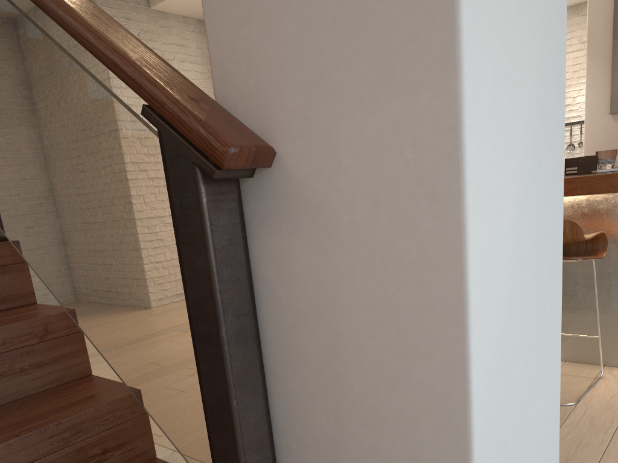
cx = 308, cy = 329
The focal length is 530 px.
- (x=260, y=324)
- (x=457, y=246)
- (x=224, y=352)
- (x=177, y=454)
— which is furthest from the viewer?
(x=177, y=454)

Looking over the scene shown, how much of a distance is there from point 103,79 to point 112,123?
14.8 feet

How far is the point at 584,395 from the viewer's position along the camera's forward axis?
227 cm

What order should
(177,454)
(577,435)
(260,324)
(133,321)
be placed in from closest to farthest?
(260,324) → (133,321) → (577,435) → (177,454)

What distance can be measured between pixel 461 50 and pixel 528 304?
1.43 feet

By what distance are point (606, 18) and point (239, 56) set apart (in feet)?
14.0

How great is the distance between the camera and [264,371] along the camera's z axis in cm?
100

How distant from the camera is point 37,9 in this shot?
521 centimetres

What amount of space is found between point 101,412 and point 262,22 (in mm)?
886

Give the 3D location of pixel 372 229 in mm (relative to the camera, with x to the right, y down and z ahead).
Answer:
(92, -146, 770)

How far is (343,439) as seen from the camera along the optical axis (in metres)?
0.92

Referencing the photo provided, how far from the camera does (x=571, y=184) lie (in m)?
2.10

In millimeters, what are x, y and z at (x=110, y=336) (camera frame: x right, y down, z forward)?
(-464, 15, 1228)

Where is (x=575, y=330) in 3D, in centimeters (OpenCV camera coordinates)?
(133, 0, 262)

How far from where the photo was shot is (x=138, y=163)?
989mm

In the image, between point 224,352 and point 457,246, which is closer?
point 457,246

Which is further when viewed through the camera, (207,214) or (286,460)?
(286,460)

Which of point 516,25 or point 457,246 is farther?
point 516,25

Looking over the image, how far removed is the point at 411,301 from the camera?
759 mm

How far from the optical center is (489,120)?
0.70m

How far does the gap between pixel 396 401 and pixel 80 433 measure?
760 mm

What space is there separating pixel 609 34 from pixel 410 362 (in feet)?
14.4

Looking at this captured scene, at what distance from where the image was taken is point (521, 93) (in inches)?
30.9
